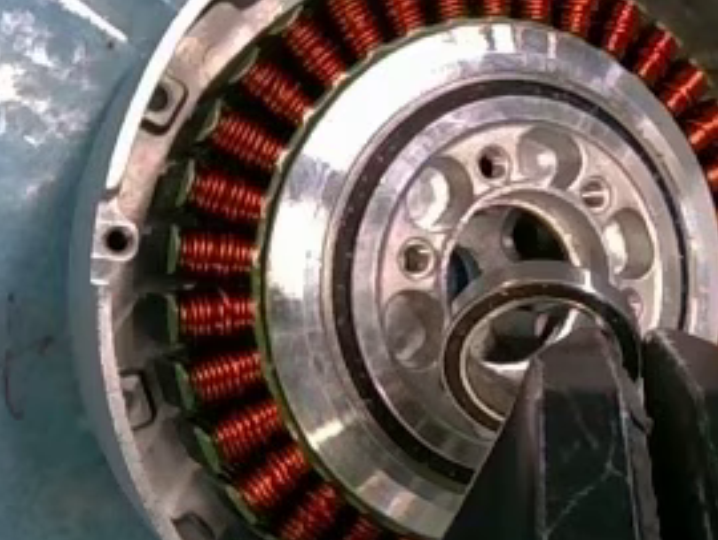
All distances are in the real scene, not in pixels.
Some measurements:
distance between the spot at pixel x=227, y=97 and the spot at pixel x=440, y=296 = 0.03 metres.
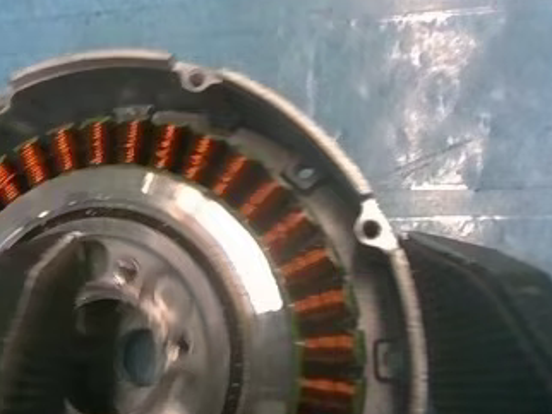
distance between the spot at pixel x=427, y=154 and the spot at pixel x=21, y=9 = 0.09 metres.
